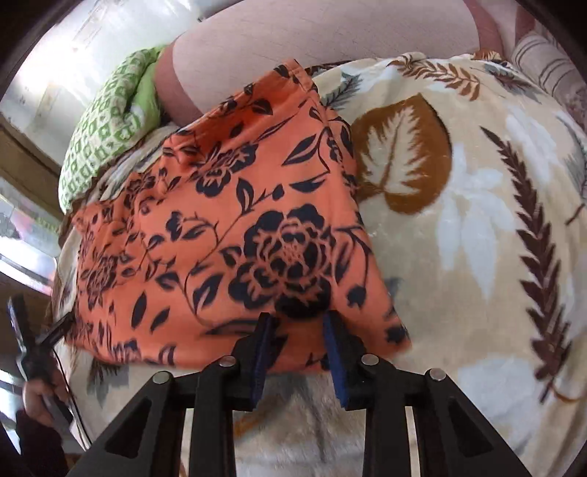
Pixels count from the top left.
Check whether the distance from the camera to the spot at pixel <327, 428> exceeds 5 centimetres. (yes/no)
yes
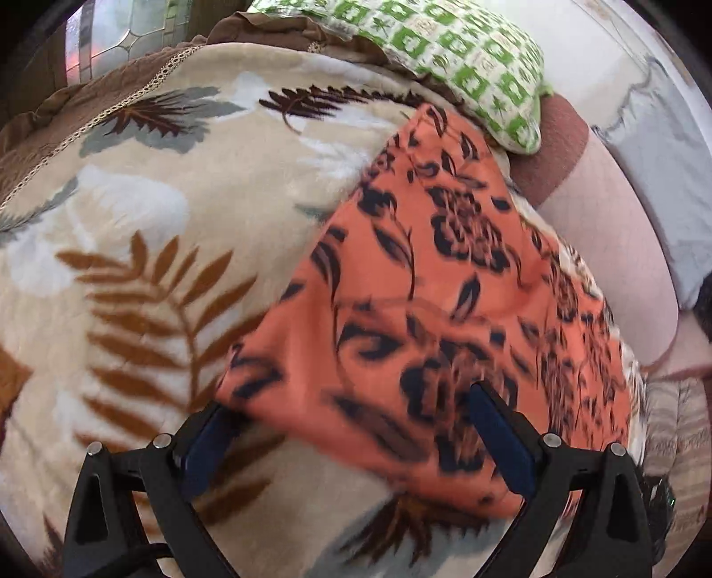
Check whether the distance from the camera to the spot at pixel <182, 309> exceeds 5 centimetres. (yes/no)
yes
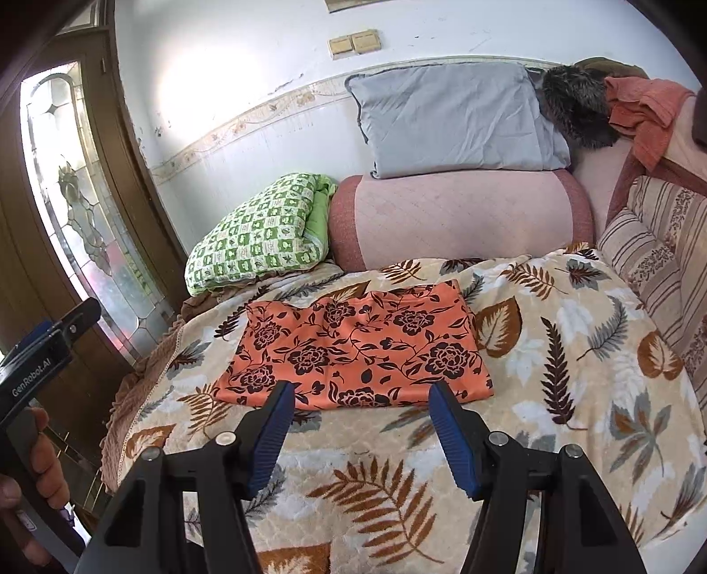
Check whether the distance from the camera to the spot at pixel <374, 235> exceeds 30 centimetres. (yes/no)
yes
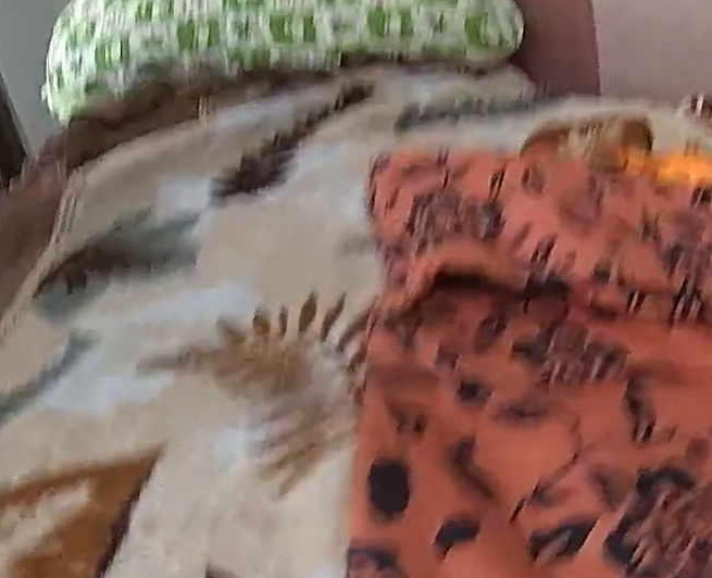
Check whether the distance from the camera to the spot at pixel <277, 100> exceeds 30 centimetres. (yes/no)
yes
